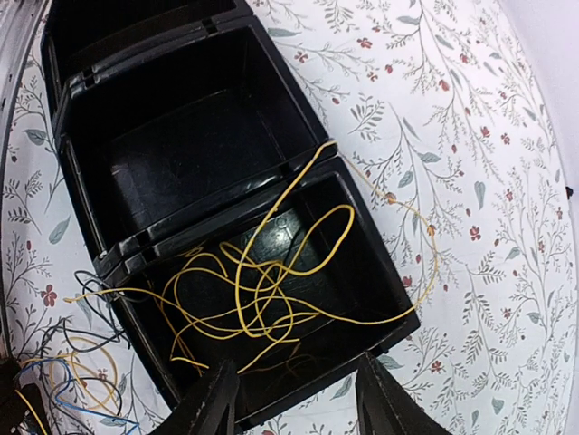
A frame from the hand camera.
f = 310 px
1. For this image, determine the depth of pixel 162,114.
9.4 in
2. Using depth, how far is pixel 431,169 from pixel 412,141?
1.3 in
3. Depth of pixel 372,293 from the viewer?
7.7 in
4. From where the camera is, is pixel 57,326 the more distant one compared to pixel 109,274? (Y/N)
Y
5. For this image, is pixel 431,169 less than 5 in away from the camera? (Y/N)
N
6. Looking at this photo, what's the depth of pixel 412,141?
11.2 in
7. how far is it pixel 109,274 to pixel 57,326
4.4 in
